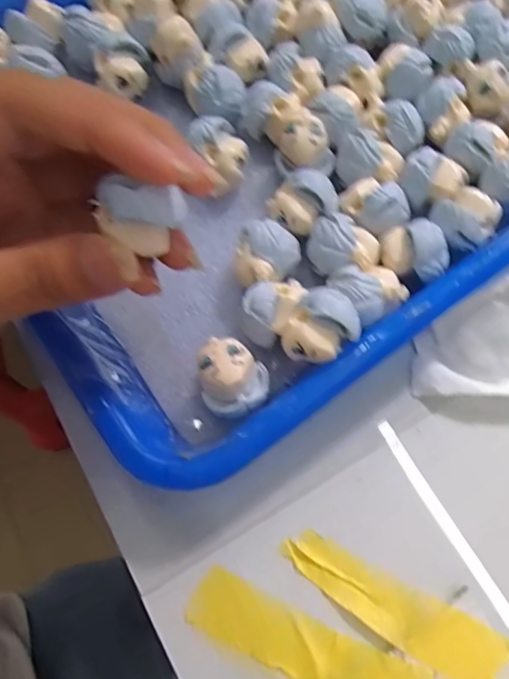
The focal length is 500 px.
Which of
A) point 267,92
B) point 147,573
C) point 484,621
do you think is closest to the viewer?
point 484,621

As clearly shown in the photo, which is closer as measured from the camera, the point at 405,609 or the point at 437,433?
the point at 405,609

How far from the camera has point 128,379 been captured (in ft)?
0.649

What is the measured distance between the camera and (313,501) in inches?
7.29

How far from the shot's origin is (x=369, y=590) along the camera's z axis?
168mm

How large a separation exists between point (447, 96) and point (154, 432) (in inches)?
7.18

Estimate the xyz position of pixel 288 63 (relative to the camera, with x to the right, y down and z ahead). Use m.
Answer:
(0.017, -0.119, 0.226)

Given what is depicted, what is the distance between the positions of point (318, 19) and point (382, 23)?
3.0 centimetres

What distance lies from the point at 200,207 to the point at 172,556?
5.43 inches

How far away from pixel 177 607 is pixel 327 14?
25.0cm

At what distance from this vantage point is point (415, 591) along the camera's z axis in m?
0.164

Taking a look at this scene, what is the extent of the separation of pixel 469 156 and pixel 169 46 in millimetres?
137

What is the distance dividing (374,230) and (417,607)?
0.142 m

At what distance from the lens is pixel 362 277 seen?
7.12 inches

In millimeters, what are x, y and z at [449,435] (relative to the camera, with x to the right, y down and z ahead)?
(78, 39, 187)

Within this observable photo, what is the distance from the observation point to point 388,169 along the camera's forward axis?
20.7 cm

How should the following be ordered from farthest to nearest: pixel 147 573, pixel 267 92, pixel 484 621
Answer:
pixel 267 92
pixel 147 573
pixel 484 621

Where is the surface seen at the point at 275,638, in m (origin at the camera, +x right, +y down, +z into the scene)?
(0.008, 0.104, 0.169)

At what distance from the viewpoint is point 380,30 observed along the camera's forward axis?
233 mm

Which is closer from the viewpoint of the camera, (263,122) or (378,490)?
(378,490)

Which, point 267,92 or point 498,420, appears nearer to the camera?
point 498,420

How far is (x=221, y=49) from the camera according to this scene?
0.237 m

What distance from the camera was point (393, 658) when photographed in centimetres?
15.6
